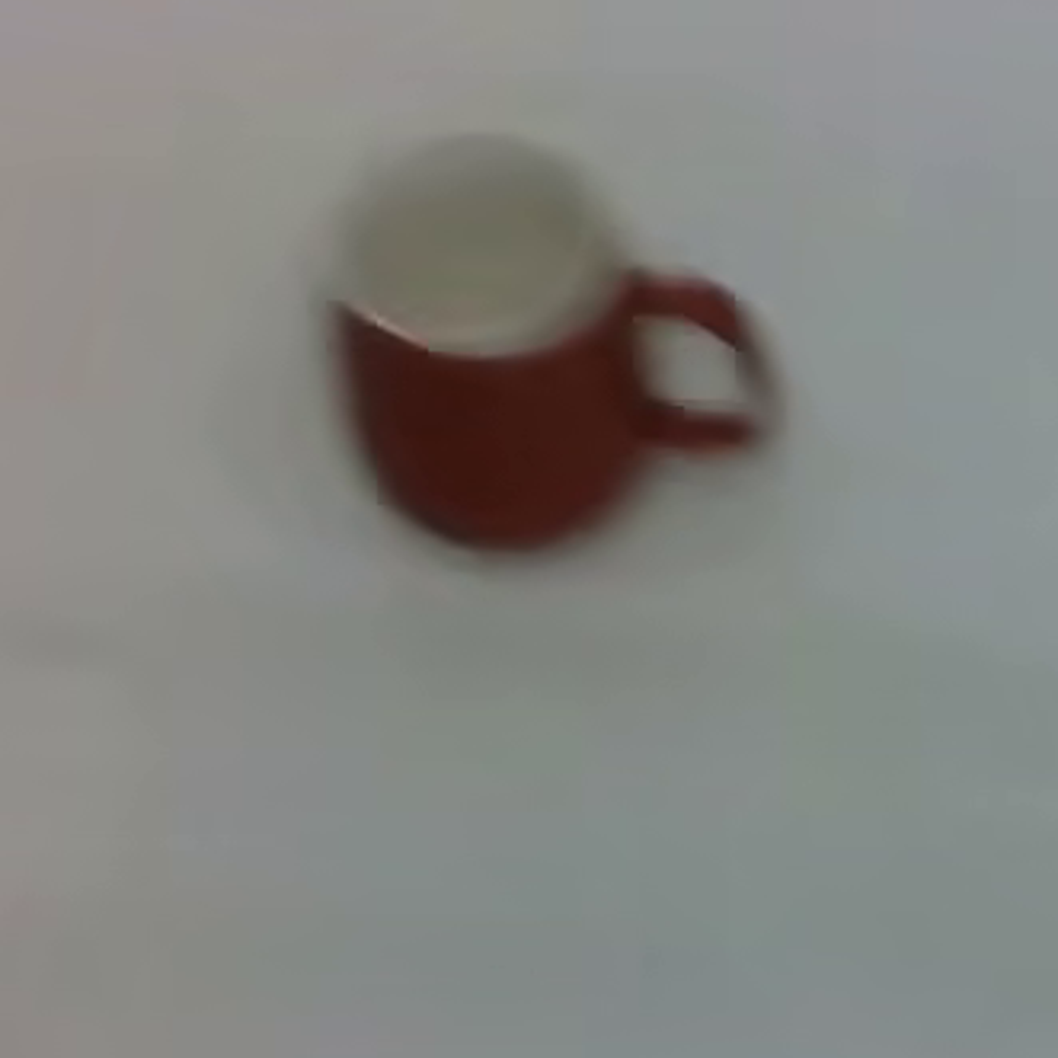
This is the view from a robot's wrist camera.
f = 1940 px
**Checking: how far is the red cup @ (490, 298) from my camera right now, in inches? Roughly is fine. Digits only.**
20

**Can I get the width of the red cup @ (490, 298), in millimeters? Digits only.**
85

